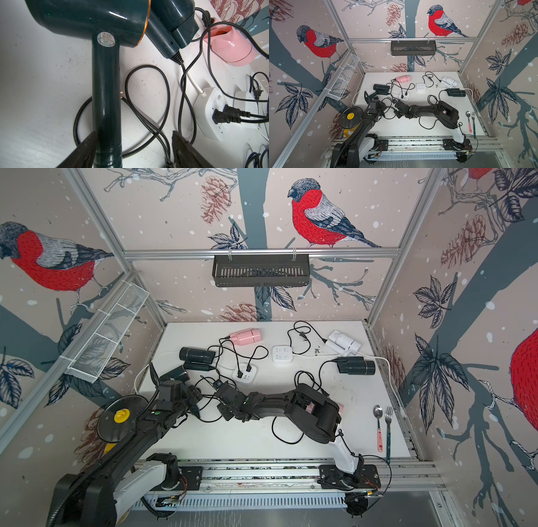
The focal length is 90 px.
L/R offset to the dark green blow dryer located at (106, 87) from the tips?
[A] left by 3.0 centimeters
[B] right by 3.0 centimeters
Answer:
A
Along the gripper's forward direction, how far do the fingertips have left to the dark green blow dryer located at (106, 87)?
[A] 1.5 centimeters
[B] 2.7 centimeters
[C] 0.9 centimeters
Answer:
B
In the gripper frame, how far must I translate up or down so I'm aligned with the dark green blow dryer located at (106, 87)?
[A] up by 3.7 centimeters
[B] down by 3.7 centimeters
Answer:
A
